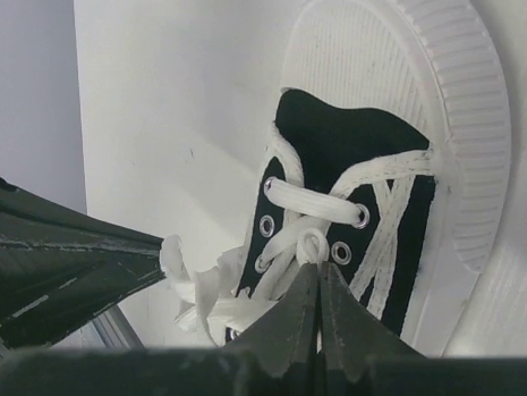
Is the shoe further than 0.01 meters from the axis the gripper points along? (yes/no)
Yes

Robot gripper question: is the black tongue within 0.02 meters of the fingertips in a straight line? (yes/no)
No

